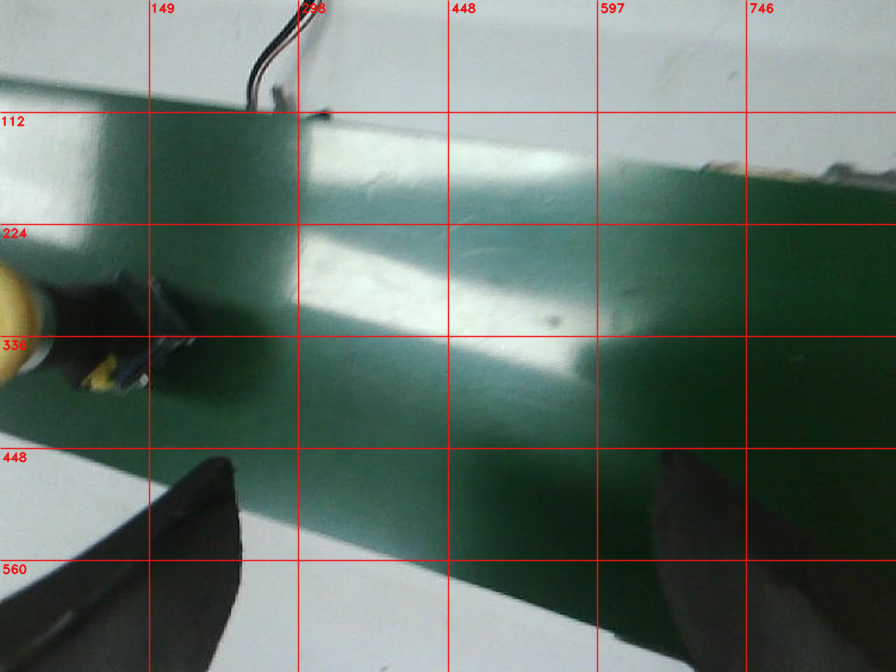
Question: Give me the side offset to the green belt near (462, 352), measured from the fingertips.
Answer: Right by 0.3 cm

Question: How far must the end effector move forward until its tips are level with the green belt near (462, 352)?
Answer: 11.1 cm

